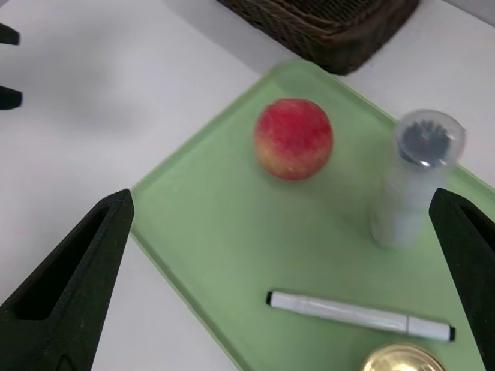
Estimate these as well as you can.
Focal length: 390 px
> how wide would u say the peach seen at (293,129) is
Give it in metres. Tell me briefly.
Measured across, the peach seen at (293,129) comes to 0.069 metres.
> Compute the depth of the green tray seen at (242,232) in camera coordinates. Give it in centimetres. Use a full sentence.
Relative to the camera, the green tray seen at (242,232) sits at a depth of 38.1 centimetres.
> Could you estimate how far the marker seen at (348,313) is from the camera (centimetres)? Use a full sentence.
In this image, the depth of the marker seen at (348,313) is roughly 32.2 centimetres.
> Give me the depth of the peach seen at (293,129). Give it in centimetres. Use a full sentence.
From the lens, the peach seen at (293,129) is about 33.2 centimetres away.
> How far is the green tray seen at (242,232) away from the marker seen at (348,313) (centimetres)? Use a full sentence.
Going straight from the green tray seen at (242,232) to the marker seen at (348,313) covers 12.5 centimetres.
